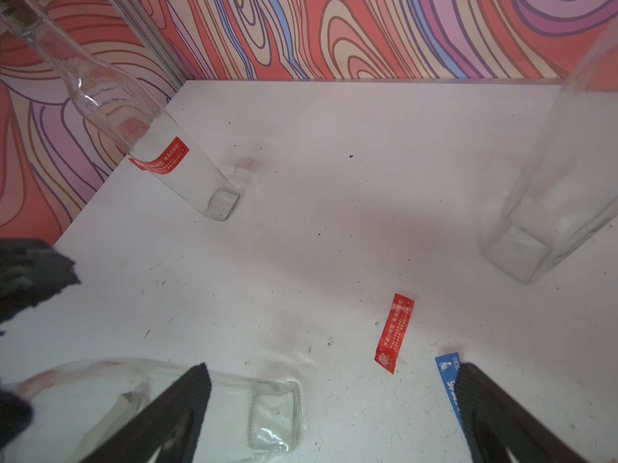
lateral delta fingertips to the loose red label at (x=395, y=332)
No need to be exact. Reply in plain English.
The lateral move that lines the hand up with the loose red label at (x=395, y=332) is 6 centimetres right.
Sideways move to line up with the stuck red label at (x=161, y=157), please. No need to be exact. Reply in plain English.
The lateral offset of the stuck red label at (x=161, y=157) from the gripper fingertips is 20 centimetres left.
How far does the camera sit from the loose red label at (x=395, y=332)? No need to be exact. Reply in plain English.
In this image, the depth of the loose red label at (x=395, y=332) is roughly 26 centimetres.
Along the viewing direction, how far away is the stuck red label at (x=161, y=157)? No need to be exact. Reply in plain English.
From the lens, the stuck red label at (x=161, y=157) is about 30 centimetres away.
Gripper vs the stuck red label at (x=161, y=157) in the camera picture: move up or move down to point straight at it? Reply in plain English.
For pointing at the stuck red label at (x=161, y=157), the required shift in the wrist image is up.
